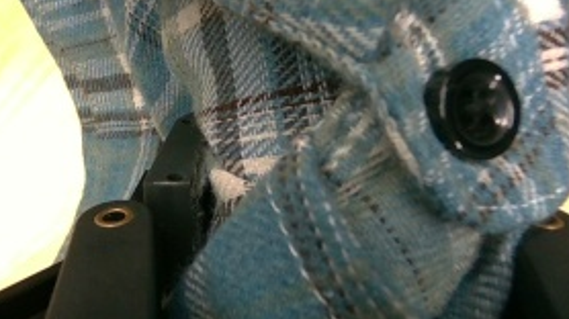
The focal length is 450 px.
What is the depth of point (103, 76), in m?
0.13
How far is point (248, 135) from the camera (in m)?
0.08
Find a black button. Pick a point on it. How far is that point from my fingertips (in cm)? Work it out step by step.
Where the fingertips would meet: at (302, 172), depth ~ 11.4 cm
Black button: at (469, 97), depth ~ 5.6 cm
Ahead = object depth - fingertip depth = 5.6 - 11.4 = -5.8 cm
Right of the fingertips ~ 1.6 cm
Down from the fingertips ~ -1.3 cm
Distance = sqrt(ahead**2 + right**2 + down**2) = sqrt((-5.8)**2 + 1.6**2 + (-1.3)**2) = 6.2 cm
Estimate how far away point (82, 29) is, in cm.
12.5
